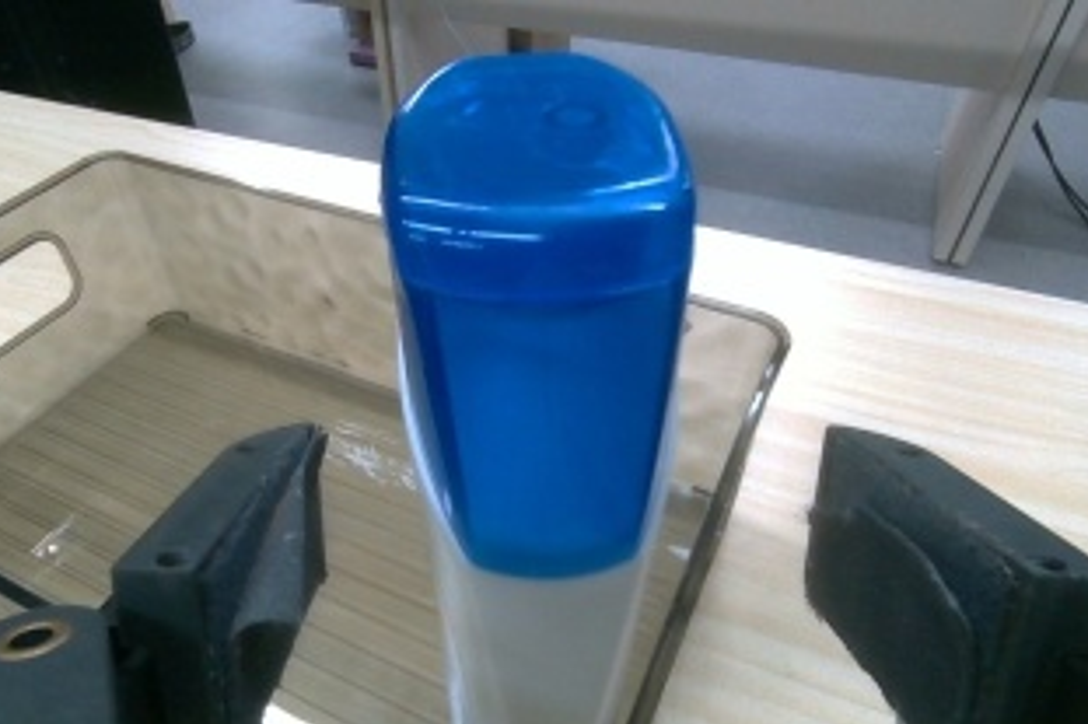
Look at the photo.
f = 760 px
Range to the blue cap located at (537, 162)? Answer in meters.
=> 0.074 m
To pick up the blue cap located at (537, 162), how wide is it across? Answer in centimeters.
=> 2.7 cm
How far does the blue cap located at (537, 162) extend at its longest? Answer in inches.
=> 2.4 in
